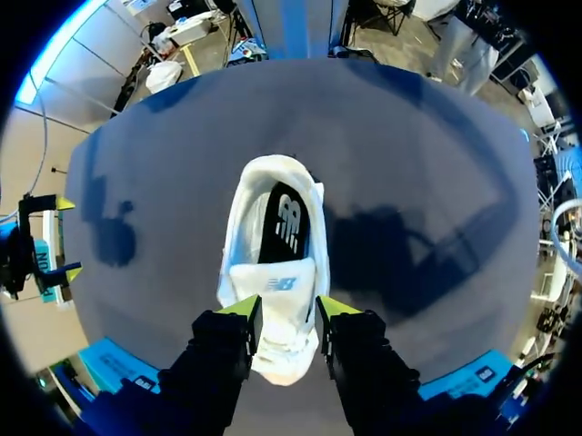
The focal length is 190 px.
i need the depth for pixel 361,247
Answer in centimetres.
About 24.0 centimetres from the camera.
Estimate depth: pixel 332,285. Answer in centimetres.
The camera is 24.3 centimetres from pixel 332,285.
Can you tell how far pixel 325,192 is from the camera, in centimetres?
Approximately 24.5 centimetres.
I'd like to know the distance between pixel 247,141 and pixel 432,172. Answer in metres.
That's roughly 0.285 metres.
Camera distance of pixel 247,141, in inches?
I'd say 10.1 inches.
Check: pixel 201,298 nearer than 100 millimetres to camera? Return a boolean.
false
